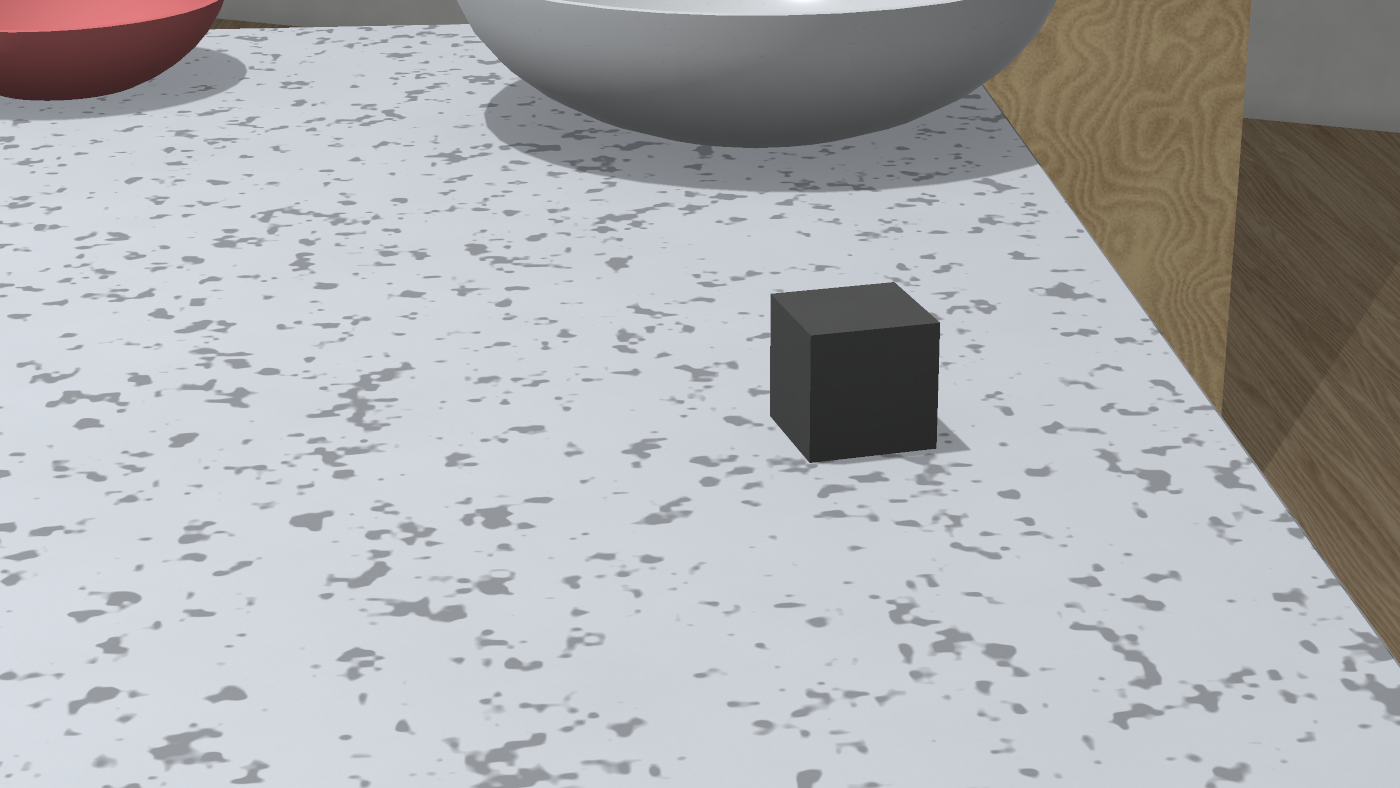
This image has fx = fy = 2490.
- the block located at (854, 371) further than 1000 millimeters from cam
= no
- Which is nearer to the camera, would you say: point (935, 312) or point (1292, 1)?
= point (935, 312)
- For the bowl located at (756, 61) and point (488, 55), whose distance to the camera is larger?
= point (488, 55)
